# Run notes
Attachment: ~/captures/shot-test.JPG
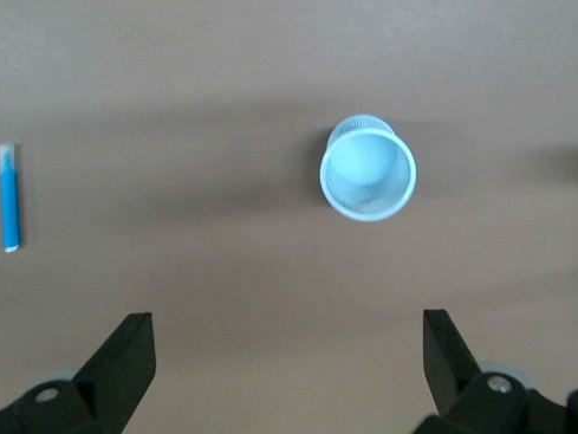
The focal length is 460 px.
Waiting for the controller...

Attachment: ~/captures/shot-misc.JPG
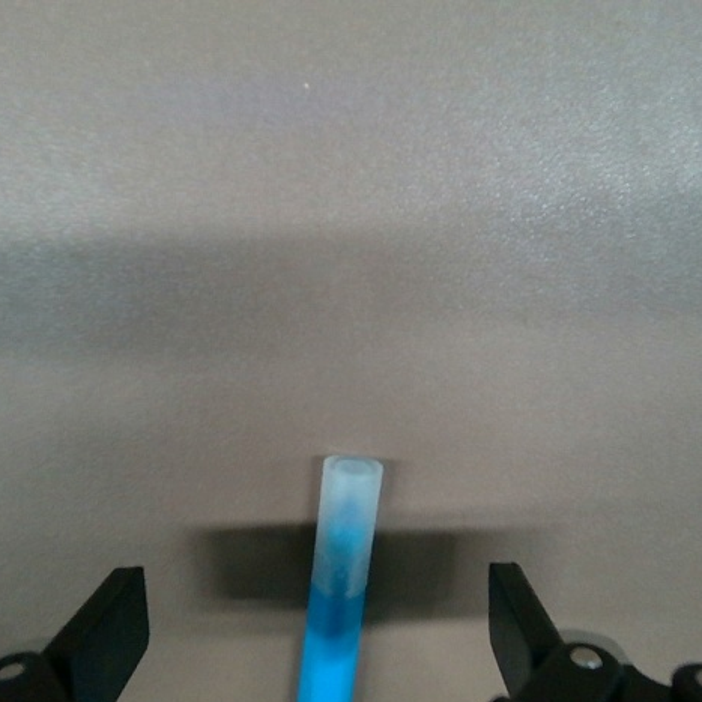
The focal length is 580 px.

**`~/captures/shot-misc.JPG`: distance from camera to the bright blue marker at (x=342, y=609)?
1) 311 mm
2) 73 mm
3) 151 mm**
3

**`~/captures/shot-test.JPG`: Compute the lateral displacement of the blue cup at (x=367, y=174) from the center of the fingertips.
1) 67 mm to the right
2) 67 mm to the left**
1

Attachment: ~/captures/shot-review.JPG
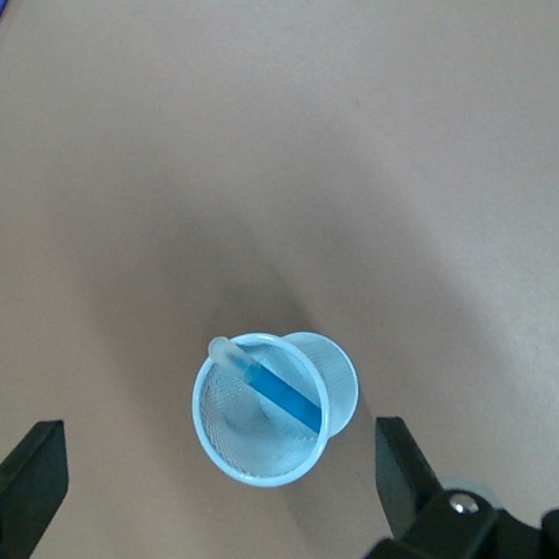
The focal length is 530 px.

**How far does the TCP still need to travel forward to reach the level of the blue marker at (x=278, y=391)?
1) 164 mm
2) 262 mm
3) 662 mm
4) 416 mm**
1

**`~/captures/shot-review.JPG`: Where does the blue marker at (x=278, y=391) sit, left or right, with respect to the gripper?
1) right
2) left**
1

